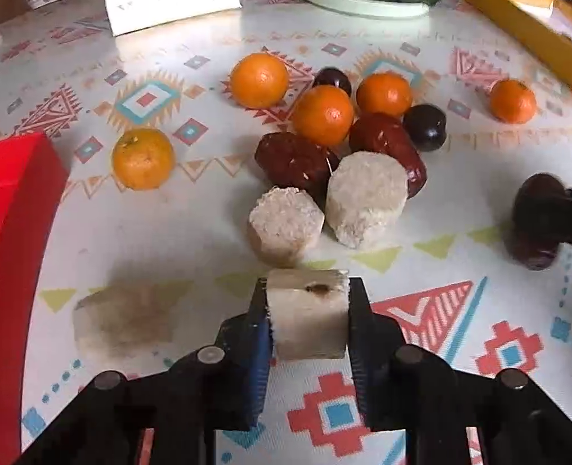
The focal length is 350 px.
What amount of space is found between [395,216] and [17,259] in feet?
0.564

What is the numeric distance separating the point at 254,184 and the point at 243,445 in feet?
0.397

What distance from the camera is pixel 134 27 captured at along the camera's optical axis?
279 millimetres

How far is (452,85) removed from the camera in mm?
230

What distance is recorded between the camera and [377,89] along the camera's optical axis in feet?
0.581

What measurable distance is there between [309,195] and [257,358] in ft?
0.273

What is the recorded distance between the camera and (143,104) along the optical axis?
0.706ft

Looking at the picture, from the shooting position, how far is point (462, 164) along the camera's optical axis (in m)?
0.182

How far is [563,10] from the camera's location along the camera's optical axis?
352 mm

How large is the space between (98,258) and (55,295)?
3.0 centimetres

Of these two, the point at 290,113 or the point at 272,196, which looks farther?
the point at 290,113

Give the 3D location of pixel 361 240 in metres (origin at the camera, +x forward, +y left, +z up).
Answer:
(0.142, -0.032, -0.003)

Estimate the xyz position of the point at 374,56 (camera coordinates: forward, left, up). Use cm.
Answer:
(25.0, -7.1, 14.4)

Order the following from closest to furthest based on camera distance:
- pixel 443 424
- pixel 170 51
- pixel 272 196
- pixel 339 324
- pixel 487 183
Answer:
pixel 443 424, pixel 339 324, pixel 272 196, pixel 487 183, pixel 170 51

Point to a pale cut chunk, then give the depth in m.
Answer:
(307, 318), 0.107 m

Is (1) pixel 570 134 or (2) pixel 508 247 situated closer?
(2) pixel 508 247

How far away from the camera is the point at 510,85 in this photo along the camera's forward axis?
18.5 cm

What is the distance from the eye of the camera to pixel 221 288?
14.4 centimetres
